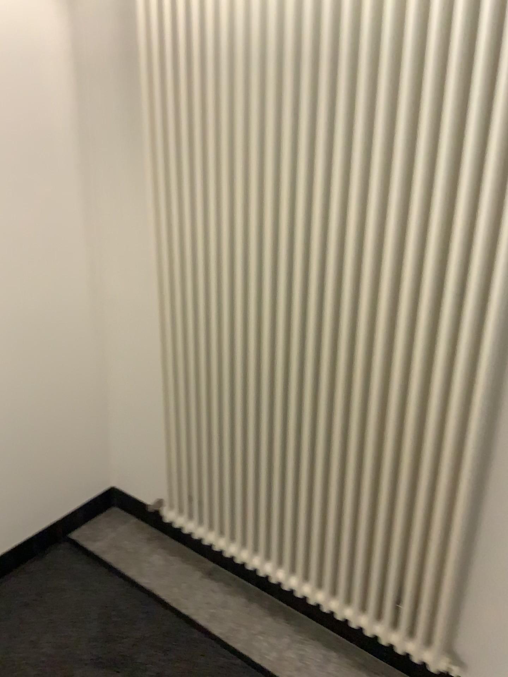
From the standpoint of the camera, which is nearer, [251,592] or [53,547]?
[251,592]

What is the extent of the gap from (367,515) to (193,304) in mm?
758

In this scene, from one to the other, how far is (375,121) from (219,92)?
0.43m

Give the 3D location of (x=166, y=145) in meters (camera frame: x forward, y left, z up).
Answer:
(1.55, 0.24, 0.51)

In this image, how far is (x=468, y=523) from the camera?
141cm

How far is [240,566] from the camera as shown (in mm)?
1897

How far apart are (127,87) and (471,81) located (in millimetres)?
1045

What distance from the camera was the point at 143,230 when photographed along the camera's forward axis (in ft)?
5.89

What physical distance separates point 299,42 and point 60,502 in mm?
1758

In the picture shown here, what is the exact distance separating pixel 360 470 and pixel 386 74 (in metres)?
0.94

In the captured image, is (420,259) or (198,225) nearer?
(420,259)

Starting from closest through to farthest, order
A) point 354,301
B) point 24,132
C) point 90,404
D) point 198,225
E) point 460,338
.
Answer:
point 460,338 → point 354,301 → point 198,225 → point 24,132 → point 90,404

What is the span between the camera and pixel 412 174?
3.79 feet

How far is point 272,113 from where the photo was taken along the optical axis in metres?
1.32

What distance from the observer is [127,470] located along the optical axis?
2232mm

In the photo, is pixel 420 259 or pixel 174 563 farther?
pixel 174 563

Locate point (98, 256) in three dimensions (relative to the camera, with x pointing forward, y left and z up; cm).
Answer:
(199, 54, 26)

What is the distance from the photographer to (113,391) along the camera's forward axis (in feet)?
7.05

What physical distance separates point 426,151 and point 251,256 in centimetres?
52

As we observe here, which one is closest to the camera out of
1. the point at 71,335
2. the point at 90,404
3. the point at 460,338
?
the point at 460,338

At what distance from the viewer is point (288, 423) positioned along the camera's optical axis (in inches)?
61.0

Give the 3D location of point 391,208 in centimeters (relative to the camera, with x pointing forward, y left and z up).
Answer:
(120, -30, 26)

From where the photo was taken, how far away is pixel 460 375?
1.22 m
